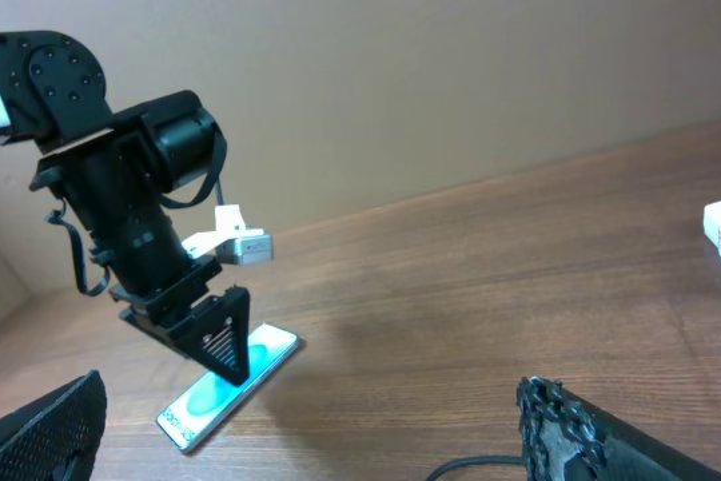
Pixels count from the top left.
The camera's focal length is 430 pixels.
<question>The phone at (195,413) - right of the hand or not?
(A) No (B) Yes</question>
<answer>(A)</answer>
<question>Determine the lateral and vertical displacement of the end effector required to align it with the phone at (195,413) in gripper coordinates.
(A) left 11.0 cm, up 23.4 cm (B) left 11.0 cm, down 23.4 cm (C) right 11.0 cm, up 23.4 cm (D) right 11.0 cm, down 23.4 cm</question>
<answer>(B)</answer>
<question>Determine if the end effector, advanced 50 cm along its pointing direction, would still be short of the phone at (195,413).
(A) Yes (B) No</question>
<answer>(B)</answer>
